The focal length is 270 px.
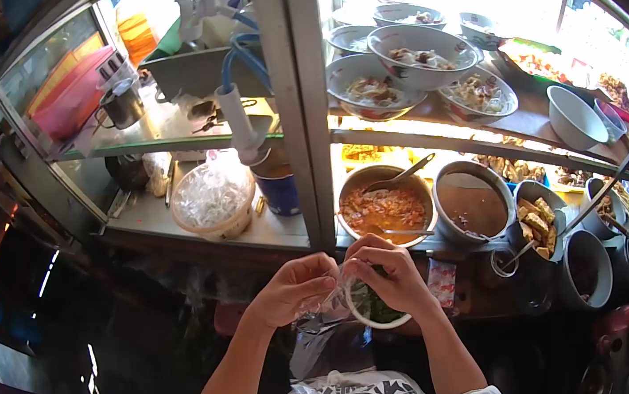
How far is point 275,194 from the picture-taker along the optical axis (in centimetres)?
66.9

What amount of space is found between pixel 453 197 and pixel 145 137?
1.000m

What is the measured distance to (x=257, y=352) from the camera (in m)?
0.333

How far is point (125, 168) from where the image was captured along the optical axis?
74.2 centimetres

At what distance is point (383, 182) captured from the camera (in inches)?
26.82

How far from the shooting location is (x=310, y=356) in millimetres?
287

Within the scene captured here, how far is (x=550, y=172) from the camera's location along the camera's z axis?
0.717m

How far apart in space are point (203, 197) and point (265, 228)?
0.605ft

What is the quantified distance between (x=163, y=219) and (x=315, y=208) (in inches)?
20.52

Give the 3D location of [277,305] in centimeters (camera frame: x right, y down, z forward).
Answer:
(-4.6, 13.7, 32.4)

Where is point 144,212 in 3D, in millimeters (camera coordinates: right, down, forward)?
(-556, 50, 771)

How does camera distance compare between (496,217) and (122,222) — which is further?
(122,222)

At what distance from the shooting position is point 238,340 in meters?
0.329

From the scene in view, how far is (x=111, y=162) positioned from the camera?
73.2cm

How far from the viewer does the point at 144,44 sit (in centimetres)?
57.9

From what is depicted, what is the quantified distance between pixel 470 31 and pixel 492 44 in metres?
0.055

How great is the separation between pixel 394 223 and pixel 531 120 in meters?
0.388

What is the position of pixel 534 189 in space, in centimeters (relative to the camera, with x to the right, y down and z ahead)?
(65.4, -2.6, 61.7)

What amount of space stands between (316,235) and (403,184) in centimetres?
26.2
